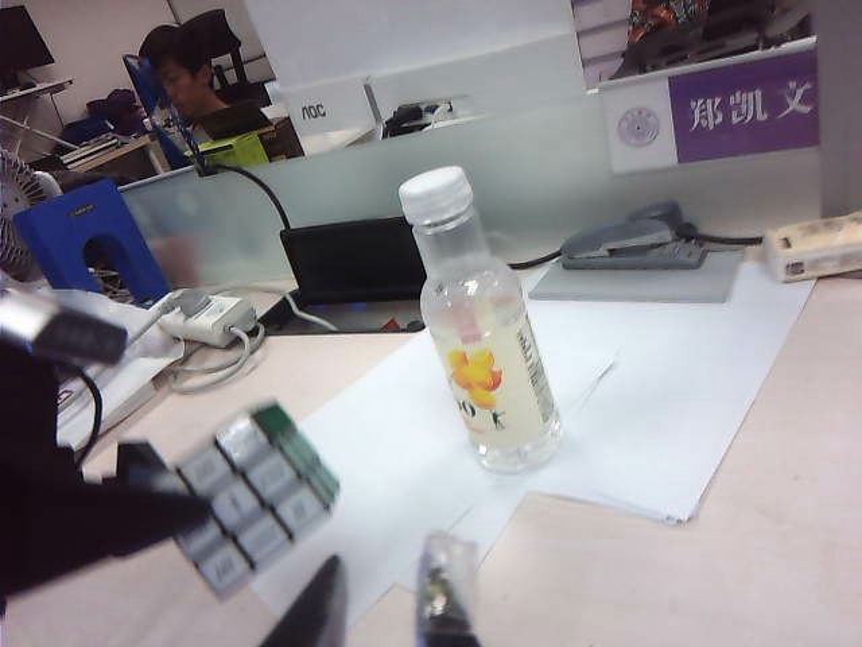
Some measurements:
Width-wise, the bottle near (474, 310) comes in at 5.9 centimeters.
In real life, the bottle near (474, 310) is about 20.1 centimeters long.
